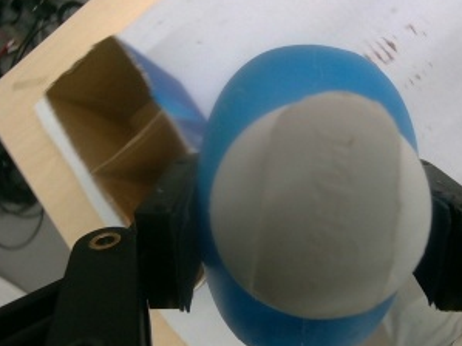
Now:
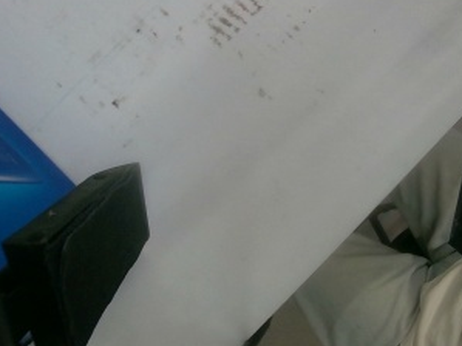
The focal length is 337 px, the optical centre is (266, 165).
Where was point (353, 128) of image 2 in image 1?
[450, 160]
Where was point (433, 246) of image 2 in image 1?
out of view
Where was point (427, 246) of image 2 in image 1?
out of view
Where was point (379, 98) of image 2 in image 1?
out of view
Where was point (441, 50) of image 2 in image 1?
out of view
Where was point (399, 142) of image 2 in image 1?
out of view
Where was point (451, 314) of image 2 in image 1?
out of view
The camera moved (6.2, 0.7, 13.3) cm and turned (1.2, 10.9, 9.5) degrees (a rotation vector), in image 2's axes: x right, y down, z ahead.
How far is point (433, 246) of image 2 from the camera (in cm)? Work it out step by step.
In image 1: out of view, so can't triangulate
Depth by eye ≈ 50.9 cm
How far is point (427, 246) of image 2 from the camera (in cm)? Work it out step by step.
In image 1: out of view, so can't triangulate
Depth by eye ≈ 52.0 cm
